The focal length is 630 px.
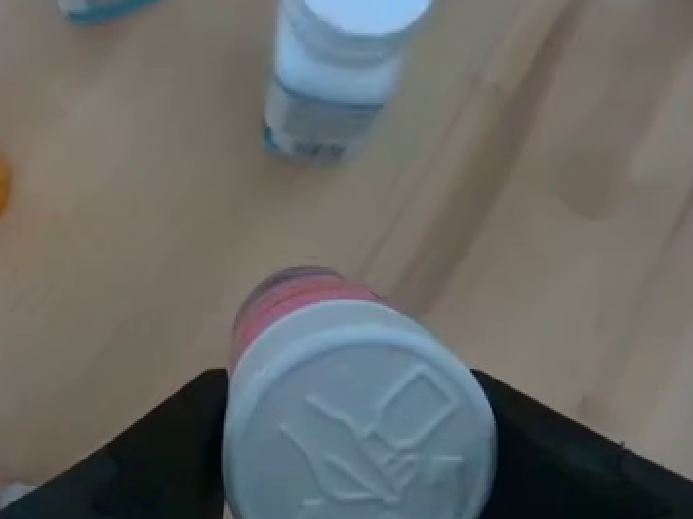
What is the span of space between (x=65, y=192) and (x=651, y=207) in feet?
1.224

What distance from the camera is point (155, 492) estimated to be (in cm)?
6.2

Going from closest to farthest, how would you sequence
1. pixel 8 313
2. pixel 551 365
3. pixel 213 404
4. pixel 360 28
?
pixel 213 404
pixel 360 28
pixel 8 313
pixel 551 365

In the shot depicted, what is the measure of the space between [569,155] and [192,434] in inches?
15.87

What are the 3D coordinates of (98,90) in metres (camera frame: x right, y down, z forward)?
(-0.091, -0.062, 0.227)

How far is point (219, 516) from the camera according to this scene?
0.297ft

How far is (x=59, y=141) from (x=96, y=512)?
0.194m

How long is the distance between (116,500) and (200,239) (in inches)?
6.76

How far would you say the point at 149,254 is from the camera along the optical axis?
0.221 meters

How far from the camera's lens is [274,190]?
0.767 ft

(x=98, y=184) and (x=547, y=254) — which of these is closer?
(x=98, y=184)

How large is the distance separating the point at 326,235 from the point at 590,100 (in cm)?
28.6

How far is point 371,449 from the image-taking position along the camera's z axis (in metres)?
0.084

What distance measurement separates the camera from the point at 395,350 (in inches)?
3.32

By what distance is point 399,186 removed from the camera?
405 millimetres

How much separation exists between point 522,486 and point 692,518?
0.075ft

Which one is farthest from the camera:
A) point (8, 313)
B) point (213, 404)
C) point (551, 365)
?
point (551, 365)

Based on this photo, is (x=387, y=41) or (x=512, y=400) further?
(x=387, y=41)

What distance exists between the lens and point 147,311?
217 millimetres

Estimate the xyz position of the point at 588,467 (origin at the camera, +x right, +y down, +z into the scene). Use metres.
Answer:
(0.027, 0.024, 0.072)

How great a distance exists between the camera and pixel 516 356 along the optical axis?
40.1 cm

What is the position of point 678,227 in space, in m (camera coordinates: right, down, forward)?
(0.219, -0.021, 0.440)

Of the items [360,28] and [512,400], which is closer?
[512,400]
